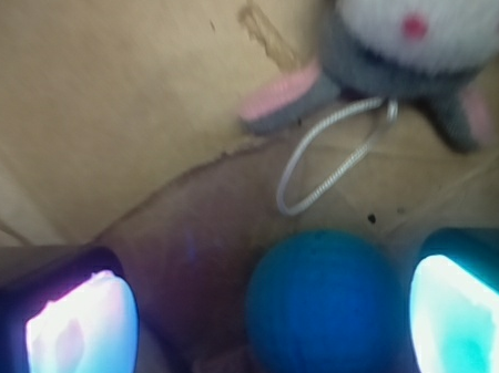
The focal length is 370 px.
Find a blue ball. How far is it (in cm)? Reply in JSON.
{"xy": [323, 307], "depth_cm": 8.1}
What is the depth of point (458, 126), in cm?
9.6
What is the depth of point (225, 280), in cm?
11.0
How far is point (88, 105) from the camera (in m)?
0.108
